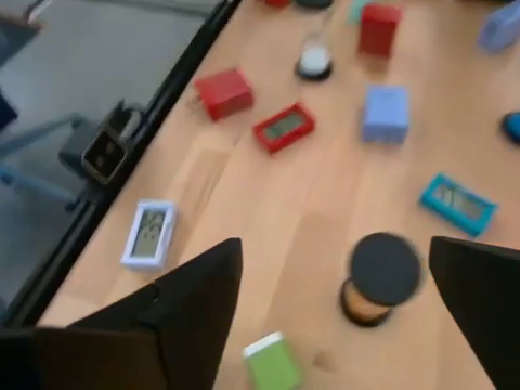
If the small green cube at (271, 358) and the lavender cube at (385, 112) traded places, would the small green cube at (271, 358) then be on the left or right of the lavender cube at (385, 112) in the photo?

right

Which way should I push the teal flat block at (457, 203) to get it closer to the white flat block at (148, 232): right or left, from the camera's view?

left

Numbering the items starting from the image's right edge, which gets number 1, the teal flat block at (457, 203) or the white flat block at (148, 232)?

the teal flat block

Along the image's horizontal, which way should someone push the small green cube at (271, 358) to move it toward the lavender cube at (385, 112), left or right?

right

